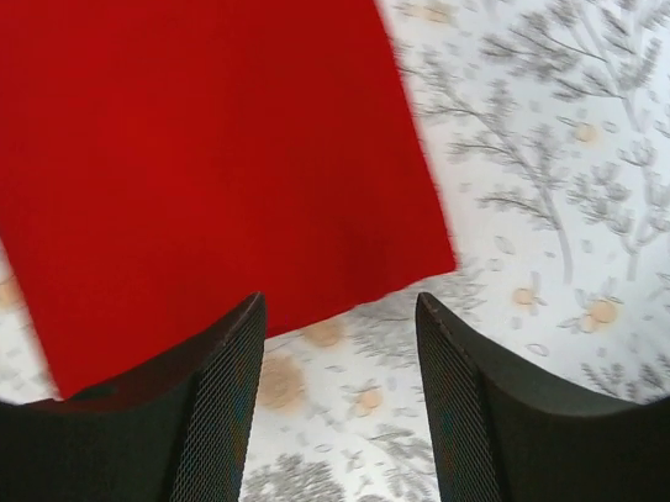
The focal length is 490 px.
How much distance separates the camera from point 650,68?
237 mm

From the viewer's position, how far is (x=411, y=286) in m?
0.254

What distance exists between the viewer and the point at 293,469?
10.48 inches

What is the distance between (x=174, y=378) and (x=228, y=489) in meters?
0.034

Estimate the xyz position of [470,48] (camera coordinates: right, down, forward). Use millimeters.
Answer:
(69, -102, 241)

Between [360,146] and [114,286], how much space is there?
0.148 metres

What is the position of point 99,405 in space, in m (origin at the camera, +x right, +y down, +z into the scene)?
(-0.032, 0.021, 0.066)

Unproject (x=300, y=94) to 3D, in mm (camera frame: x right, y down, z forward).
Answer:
(-17, -78, 241)

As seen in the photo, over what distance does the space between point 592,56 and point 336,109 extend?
0.133m

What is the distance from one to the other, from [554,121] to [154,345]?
238mm

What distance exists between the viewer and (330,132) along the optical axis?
243mm

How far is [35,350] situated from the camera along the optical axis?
26.7cm

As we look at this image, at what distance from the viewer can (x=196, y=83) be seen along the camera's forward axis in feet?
0.792

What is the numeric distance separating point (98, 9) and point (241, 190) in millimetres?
114

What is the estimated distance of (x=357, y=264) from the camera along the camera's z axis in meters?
0.251

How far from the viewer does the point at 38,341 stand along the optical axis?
265 millimetres

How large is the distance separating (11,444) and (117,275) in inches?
9.03

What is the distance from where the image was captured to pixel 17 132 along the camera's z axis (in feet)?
0.816
